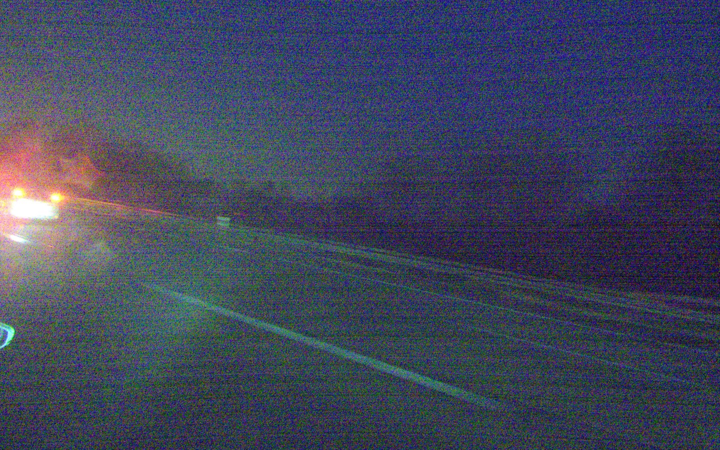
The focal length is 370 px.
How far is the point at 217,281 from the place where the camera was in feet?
27.1

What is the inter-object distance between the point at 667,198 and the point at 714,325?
9297 millimetres

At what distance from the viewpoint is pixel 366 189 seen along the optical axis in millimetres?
28158

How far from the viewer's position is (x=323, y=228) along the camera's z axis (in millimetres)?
40340

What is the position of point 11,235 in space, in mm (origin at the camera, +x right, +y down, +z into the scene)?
(-9715, 1, 10265)

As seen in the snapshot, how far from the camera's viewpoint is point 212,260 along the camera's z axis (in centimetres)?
1154

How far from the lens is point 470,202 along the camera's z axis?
2061 cm

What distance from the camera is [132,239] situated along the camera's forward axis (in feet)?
46.1

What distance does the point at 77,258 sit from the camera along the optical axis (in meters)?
8.23

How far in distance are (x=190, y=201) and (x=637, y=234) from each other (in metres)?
39.7

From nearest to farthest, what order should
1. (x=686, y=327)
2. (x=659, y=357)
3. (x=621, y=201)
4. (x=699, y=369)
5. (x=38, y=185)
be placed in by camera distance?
(x=699, y=369) < (x=659, y=357) < (x=686, y=327) < (x=38, y=185) < (x=621, y=201)

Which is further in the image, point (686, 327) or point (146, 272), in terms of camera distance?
point (686, 327)

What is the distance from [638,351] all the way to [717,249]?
15869 millimetres

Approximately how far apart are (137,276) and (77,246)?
13.1 feet

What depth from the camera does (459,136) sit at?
56.9 inches

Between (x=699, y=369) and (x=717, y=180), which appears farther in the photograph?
(x=717, y=180)

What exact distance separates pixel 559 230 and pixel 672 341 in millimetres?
10504

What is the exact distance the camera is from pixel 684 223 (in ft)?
60.2

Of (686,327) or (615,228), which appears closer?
(686,327)

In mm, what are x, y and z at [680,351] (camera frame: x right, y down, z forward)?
(7161, 2508, 8297)

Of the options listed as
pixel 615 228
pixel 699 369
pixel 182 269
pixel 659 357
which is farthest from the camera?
pixel 615 228

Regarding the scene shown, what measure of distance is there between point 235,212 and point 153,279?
3614 centimetres

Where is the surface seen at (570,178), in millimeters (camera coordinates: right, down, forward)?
(13090, -3419, 23179)
